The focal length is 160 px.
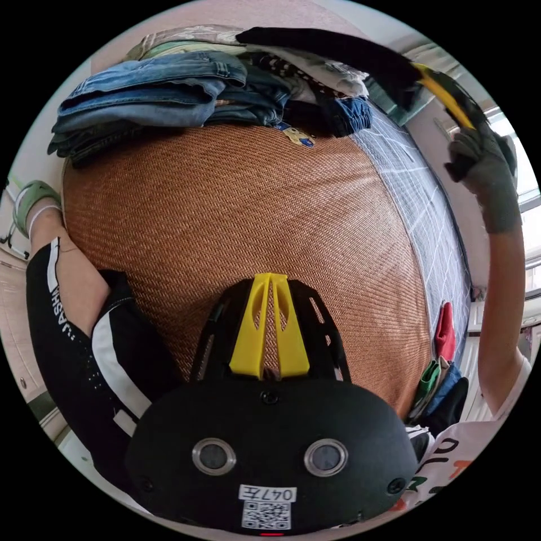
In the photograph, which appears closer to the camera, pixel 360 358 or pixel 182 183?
pixel 182 183

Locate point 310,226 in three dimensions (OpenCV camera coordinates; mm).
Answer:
(100, -122, 387)

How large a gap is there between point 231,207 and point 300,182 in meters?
0.21

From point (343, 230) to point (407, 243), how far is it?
0.49m

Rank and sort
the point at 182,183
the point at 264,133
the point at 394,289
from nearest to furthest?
1. the point at 182,183
2. the point at 264,133
3. the point at 394,289

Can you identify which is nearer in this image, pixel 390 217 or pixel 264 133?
pixel 264 133

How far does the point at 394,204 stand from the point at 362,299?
56.7 centimetres

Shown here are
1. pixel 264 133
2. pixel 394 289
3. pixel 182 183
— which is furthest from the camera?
pixel 394 289

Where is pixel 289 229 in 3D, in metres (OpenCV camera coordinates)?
(0.042, -0.105, 0.360)

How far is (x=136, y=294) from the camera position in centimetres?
23.2

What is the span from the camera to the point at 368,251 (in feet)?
1.55

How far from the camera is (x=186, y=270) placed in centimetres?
26.7

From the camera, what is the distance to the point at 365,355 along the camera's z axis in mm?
426

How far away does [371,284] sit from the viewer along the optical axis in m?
0.46

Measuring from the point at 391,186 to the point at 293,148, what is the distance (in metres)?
0.61

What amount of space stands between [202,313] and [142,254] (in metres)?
0.17

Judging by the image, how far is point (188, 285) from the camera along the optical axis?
26.7cm

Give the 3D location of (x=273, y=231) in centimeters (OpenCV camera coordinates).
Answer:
(0.3, -9.4, 34.3)

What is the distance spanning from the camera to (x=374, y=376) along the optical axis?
439 millimetres

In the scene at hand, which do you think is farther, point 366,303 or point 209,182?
point 366,303

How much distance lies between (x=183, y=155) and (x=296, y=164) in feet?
0.99

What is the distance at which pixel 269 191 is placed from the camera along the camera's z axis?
35.0 centimetres

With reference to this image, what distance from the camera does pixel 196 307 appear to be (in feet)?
0.88
